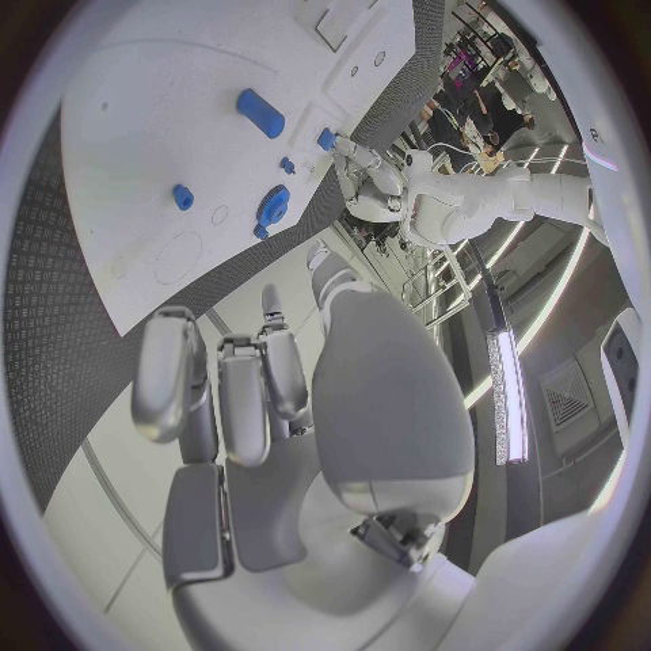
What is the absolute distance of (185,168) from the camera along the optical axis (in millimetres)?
101

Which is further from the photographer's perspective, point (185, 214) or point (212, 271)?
point (212, 271)

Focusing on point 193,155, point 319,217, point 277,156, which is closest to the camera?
point 193,155

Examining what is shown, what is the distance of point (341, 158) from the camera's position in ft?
0.828

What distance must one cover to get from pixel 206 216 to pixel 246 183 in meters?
0.055

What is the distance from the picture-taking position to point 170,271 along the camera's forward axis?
16.6cm

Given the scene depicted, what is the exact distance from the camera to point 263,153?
0.163 meters

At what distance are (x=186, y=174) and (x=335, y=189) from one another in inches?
17.92

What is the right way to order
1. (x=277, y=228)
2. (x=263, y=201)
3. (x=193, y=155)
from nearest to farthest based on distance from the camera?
(x=193, y=155), (x=263, y=201), (x=277, y=228)

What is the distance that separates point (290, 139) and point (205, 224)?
5.08 inches

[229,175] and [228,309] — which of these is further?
[228,309]

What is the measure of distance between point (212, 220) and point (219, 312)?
1.030 meters

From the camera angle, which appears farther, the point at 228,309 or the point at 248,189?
the point at 228,309

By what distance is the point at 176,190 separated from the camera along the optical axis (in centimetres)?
10.0

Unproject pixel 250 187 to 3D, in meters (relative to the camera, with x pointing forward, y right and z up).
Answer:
(0.191, -0.084, 0.135)

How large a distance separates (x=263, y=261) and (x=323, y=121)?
0.984 feet

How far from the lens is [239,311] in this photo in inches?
45.56

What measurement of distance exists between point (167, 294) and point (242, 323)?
3.305 feet

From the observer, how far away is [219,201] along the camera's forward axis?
0.163 metres

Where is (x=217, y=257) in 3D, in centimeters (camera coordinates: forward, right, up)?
(23.9, -14.9, 8.0)

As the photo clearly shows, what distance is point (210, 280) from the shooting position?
267mm

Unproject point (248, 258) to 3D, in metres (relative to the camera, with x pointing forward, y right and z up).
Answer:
(0.346, -0.142, 0.108)

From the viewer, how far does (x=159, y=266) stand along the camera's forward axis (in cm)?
14.6
